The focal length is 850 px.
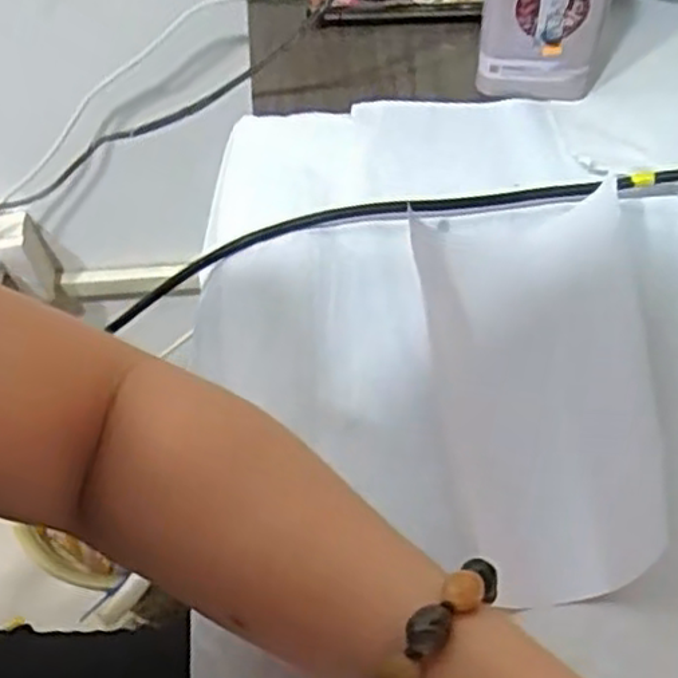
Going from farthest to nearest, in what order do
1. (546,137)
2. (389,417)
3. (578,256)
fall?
(546,137)
(578,256)
(389,417)

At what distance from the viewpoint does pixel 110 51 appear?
70.6cm

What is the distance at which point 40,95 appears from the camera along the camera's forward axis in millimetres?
737

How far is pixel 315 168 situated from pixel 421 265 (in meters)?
0.133

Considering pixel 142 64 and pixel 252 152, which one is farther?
pixel 142 64

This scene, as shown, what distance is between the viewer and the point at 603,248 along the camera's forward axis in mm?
486

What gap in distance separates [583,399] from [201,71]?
463 mm

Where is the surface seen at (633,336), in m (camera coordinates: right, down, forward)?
(0.152, 0.000, 0.438)

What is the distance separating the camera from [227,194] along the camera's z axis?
614mm

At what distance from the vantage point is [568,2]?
1.640ft

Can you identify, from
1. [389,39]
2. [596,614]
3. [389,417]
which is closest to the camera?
[596,614]

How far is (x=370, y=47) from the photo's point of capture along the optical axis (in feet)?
1.981

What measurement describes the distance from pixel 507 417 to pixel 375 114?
23.3 centimetres

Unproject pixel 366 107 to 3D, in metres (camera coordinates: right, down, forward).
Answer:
(0.018, -0.144, 0.554)

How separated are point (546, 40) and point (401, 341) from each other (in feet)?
0.696

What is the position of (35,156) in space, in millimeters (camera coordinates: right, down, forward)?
(-269, -160, 783)

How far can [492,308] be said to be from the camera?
46.4 cm

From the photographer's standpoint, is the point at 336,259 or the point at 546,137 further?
the point at 546,137

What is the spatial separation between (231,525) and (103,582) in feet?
2.066

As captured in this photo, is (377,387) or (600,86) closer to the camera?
(377,387)

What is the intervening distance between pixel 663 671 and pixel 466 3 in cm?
45.1

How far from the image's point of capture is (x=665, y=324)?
44.2 centimetres

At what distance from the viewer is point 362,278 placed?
0.473 meters
